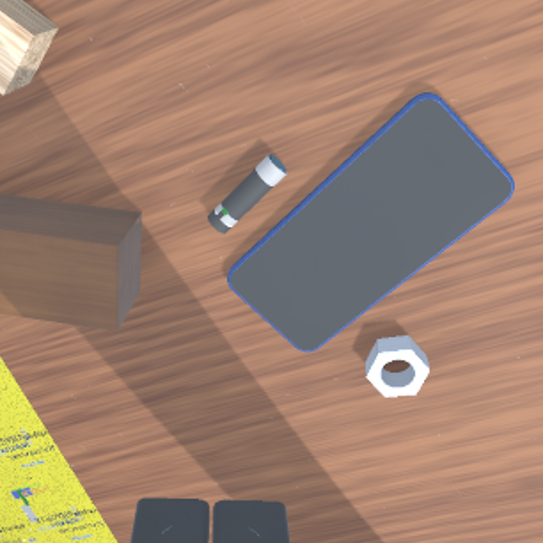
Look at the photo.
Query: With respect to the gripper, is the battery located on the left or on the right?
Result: Right
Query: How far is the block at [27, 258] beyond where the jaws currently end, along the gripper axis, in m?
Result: Approximately 0.243 meters
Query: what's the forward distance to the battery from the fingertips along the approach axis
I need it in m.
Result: Approximately 0.263 meters
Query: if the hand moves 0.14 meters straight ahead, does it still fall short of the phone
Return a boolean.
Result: True
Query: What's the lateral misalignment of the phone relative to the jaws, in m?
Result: Right by 0.084 meters
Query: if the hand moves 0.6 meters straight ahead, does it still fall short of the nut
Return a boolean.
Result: False
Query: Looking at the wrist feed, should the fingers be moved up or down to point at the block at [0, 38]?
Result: Up
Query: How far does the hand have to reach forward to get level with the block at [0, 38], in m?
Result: Approximately 0.255 meters
